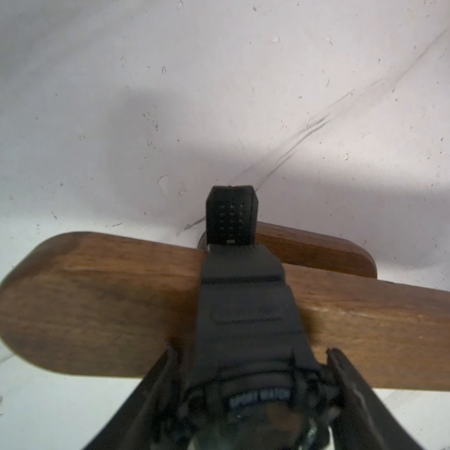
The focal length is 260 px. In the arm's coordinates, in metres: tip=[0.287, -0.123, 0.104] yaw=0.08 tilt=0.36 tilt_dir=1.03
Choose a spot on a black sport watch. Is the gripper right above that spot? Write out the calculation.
Black sport watch: at (244, 310)
Where the gripper would land: (228, 272)
Gap right in the picture ≈ -0.007 m (measured in the arm's xy plane; from this camera angle, the point appears right of the landing spot)
Gap up in the picture ≈ 0.030 m (measured in the arm's xy plane; from this camera angle, the point appears below the landing spot)
Picture right, in the arm's axes = (cos(yaw), sin(yaw)) = (cos(0.08), sin(0.08)) = (0.997, 0.080)
Picture up, in the arm's axes = (-sin(yaw), cos(yaw)) = (-0.080, 0.997)
Move = gap right * picture right + gap up * picture up = -0.007 * (0.997, 0.080) + 0.030 * (-0.080, 0.997) = (-0.009, 0.029) m
New position = tip + move = (0.287, -0.123) + (-0.009, 0.029) = (0.278, -0.094) m
Length of the move = sqrt((-0.009)^2 + 0.029^2) = 0.030 m
Lined up (within 0.02 m)? 0.030 >= 0.02, so no
